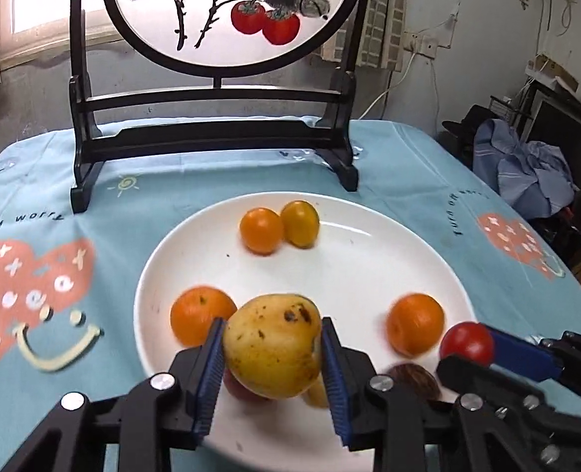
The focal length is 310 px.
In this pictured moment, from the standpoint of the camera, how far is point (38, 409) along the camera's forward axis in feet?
0.404

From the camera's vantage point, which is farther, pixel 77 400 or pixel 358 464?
pixel 358 464

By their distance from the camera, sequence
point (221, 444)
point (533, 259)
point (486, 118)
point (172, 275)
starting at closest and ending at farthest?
point (221, 444), point (172, 275), point (533, 259), point (486, 118)

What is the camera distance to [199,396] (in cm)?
7.3

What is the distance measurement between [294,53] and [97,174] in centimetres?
28.8

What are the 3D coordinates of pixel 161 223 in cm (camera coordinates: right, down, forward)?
(-12.5, -1.3, 27.9)

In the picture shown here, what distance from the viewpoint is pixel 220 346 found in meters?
0.102

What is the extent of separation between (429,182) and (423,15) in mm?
905

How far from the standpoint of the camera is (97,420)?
5.9cm

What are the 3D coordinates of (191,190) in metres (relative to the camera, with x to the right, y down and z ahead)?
(-0.112, -0.053, 0.332)

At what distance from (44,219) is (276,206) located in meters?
0.257

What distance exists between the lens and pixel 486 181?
89.5cm

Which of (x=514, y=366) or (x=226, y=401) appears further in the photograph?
(x=226, y=401)

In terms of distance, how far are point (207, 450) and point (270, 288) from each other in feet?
0.439

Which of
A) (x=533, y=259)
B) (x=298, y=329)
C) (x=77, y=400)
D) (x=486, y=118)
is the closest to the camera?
(x=77, y=400)

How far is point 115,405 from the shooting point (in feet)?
0.219

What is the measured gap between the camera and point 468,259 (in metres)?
0.299

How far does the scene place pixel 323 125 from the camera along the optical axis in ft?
1.417

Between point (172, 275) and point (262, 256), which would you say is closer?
point (172, 275)

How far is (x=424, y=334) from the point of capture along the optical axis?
18.3 centimetres

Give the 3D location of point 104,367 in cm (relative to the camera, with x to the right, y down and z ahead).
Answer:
(-12.4, 8.8, 16.4)

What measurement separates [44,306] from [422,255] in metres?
0.332

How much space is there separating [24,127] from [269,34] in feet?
3.153
